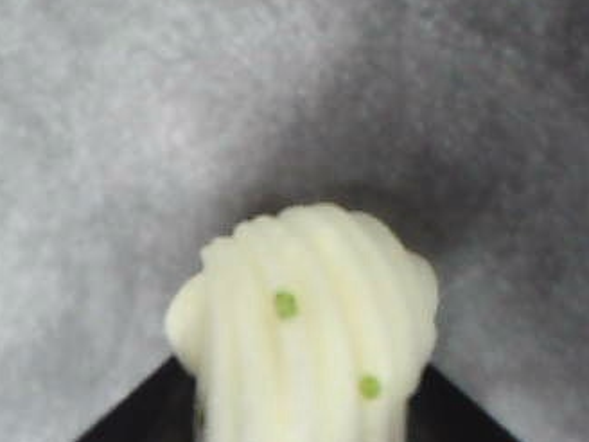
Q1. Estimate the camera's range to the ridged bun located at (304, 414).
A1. Roughly 10.2 centimeters.

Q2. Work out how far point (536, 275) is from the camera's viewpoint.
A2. That's 12.9 centimeters.

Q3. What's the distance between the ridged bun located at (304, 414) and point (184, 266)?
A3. Approximately 3.8 centimeters.

